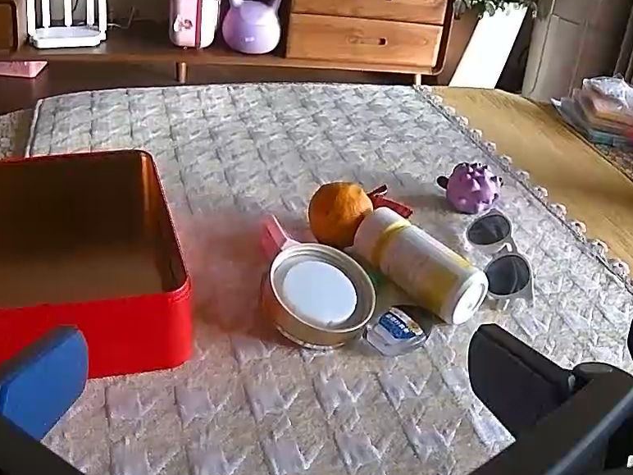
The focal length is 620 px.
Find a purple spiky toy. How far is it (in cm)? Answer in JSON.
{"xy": [475, 188], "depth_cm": 55.4}
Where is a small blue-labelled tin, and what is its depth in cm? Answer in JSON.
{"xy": [397, 331], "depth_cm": 40.7}
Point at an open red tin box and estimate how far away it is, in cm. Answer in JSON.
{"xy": [48, 262], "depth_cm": 46.3}
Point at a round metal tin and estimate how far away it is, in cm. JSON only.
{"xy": [319, 294], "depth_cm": 42.0}
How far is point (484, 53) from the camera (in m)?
1.981
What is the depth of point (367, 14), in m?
1.841
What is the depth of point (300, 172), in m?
0.620
